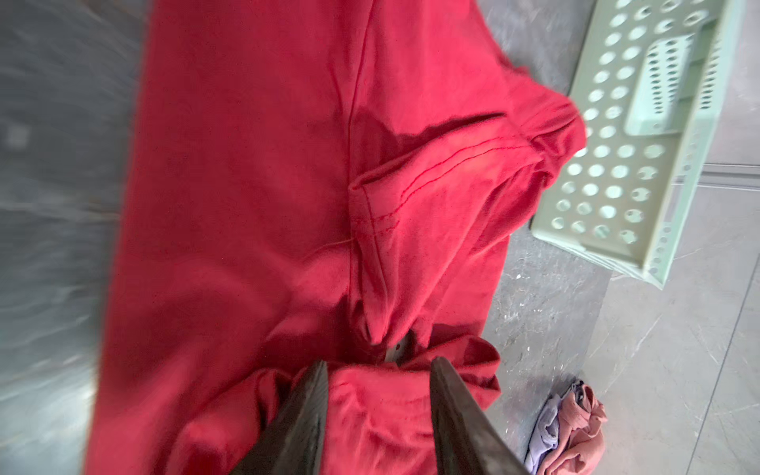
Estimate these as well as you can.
If an object at the centre and the mint-green basket located at column 650, row 83 were listed from right to left, would the mint-green basket located at column 650, row 83 be listed after or before the centre object?
Before
Would cropping away the right half of this picture keep the part of the mint-green basket located at column 650, row 83 in view?
No
